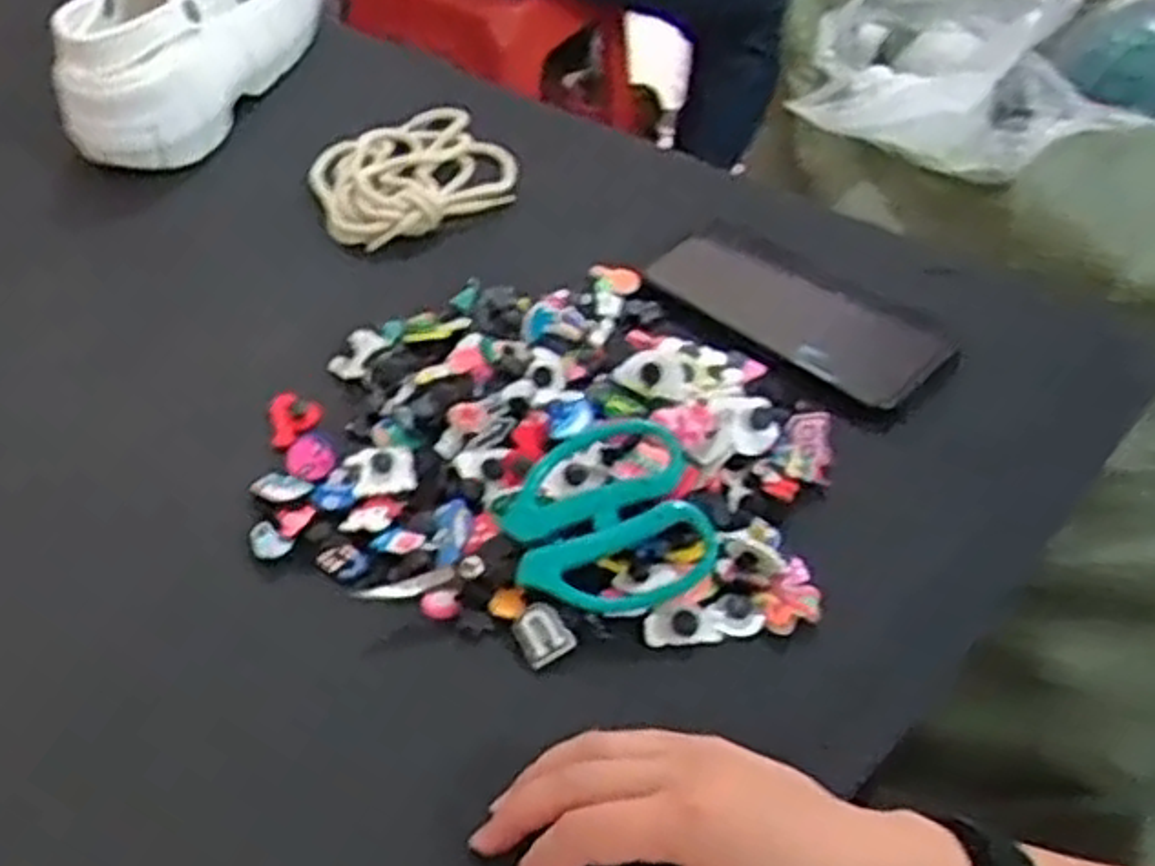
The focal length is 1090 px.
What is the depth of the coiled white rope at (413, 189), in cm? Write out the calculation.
Endpoints: (323, 223), (514, 155)
Actual size ~ 12.9 cm
Size in the image = sqrt((514 - 323)**2 + (223 - 155)**2) = 203 px
Distance from the camera = focal length * actual size / size in the image = 1090 * 12.9 / 203 = 69.3 cm
